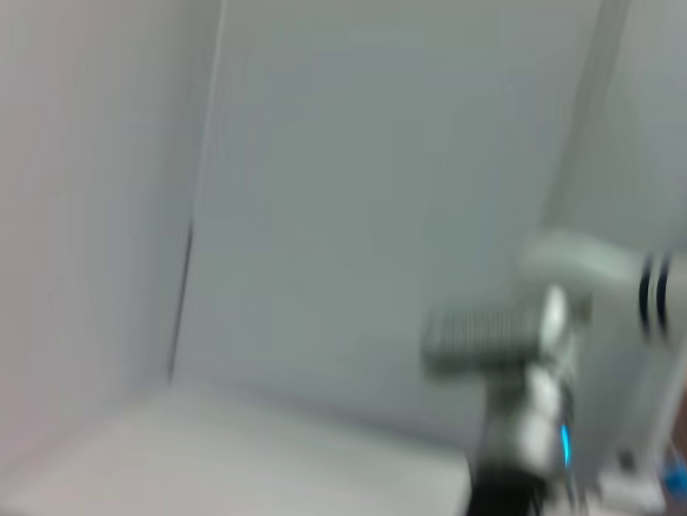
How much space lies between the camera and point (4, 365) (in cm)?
58.1

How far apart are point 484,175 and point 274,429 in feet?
1.251

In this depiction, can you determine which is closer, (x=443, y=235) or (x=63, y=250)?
(x=63, y=250)

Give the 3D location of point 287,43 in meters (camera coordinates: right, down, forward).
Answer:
(-0.061, -0.234, 0.784)

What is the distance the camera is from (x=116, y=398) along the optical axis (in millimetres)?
781

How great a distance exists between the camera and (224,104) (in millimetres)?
813

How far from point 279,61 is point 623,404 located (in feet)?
1.771

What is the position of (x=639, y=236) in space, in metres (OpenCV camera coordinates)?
(0.320, -0.023, 0.786)

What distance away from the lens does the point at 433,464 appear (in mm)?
843

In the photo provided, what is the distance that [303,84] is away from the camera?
31.27 inches

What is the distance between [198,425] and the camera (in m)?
0.823

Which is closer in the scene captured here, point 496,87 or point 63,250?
point 63,250

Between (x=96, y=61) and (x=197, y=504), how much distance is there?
1.343ft

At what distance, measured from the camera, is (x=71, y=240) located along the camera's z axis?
2.068 feet

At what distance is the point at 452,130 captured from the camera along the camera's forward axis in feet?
2.576

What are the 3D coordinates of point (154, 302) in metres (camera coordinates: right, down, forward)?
(-0.213, 0.050, 0.808)

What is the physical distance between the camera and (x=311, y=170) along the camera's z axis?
0.820 metres

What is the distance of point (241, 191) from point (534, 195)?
0.331 m

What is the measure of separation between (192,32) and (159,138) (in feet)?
0.388

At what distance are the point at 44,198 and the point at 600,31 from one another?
0.558 meters
